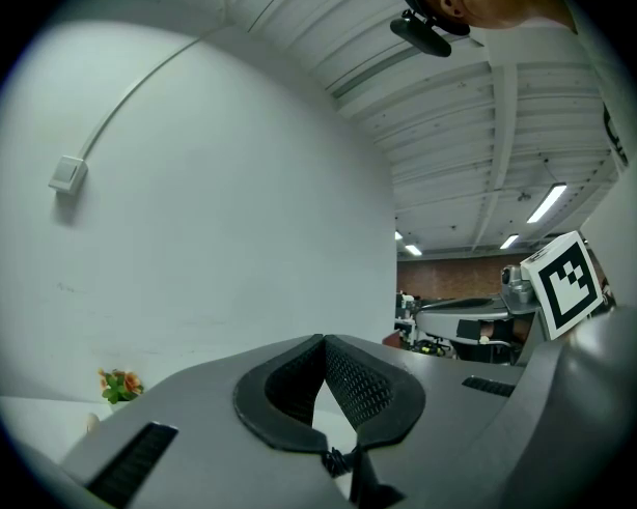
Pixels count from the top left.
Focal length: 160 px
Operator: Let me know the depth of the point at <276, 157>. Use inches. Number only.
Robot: 23.3
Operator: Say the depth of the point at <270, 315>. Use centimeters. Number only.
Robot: 50.6
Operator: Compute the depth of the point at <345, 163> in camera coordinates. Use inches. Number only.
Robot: 39.4
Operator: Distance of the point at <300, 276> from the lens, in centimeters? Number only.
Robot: 62.3
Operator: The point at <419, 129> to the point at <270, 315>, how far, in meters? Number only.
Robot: 2.173
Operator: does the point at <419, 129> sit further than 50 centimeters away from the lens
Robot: Yes
